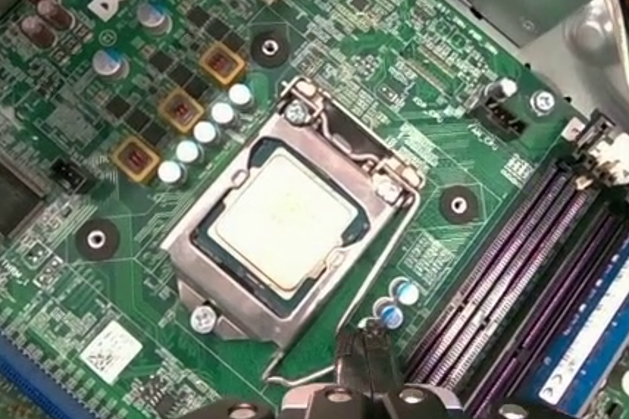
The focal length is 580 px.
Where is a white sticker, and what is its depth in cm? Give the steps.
Pixel: (113, 349)
Edges: (94, 370), (128, 333)
Apparent size = √((128 - 94)² + (370 - 333)²) = 50 px
Actual size ≈ 1.3 cm
Distance = focal length × actual size / apparent size = 580 × 1.3 / 50 = 15.1 cm
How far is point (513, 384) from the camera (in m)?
0.163
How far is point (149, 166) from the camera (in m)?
0.163
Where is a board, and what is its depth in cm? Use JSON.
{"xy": [400, 58], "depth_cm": 18.5}
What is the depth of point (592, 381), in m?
0.143
